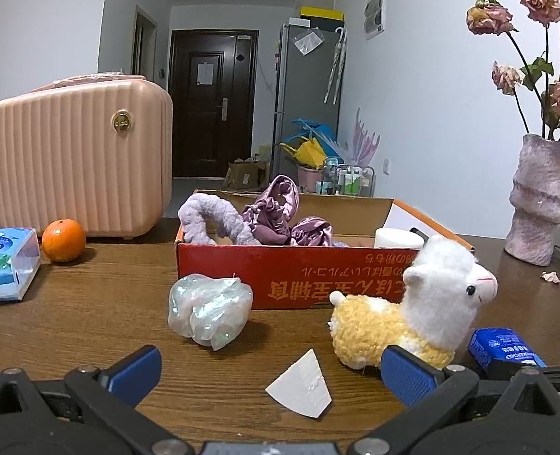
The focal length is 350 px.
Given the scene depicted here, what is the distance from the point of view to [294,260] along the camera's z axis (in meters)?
0.315

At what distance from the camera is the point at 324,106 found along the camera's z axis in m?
2.870

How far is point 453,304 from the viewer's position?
19.6cm

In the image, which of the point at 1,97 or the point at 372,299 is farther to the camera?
the point at 1,97

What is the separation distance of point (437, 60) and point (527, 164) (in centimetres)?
99.6

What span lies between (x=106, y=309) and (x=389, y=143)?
179.0 centimetres

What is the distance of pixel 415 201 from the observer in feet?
4.924

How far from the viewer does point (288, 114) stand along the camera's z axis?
9.359 ft

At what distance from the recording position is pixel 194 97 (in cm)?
433.1

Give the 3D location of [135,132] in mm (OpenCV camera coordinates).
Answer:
(-188, -129, 417)

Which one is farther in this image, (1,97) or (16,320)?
(1,97)

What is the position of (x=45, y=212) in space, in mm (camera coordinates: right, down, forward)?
(-346, -31, 429)

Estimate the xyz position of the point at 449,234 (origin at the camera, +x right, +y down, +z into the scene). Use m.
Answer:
(0.215, 0.004, 0.401)

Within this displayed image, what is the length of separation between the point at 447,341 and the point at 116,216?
432 millimetres

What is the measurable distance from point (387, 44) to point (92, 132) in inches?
75.41

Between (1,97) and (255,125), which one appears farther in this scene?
(255,125)

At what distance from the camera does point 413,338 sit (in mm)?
214

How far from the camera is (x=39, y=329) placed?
0.257 meters

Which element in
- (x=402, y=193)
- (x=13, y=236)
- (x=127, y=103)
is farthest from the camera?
(x=402, y=193)

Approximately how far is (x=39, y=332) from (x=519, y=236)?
74.2 centimetres

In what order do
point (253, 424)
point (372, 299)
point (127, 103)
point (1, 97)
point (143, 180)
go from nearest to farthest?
point (253, 424), point (372, 299), point (127, 103), point (143, 180), point (1, 97)

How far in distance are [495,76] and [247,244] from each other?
0.575 m

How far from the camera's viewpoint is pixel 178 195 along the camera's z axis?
3744 mm
